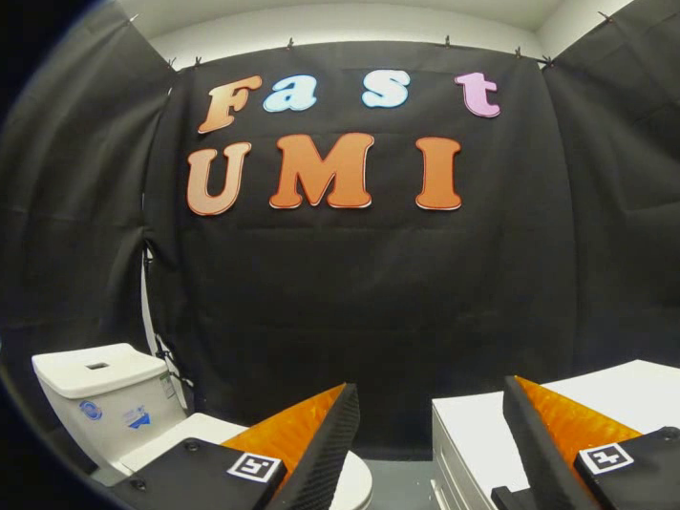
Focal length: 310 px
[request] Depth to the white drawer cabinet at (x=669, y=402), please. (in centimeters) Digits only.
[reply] 24.8
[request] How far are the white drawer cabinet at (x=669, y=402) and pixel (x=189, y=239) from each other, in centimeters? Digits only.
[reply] 179.3
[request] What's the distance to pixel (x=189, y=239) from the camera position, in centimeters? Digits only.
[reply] 142.1
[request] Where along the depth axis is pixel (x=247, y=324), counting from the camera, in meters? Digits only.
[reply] 1.337
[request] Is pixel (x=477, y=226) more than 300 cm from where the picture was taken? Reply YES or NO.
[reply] NO
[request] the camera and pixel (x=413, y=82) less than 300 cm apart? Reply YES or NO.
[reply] YES
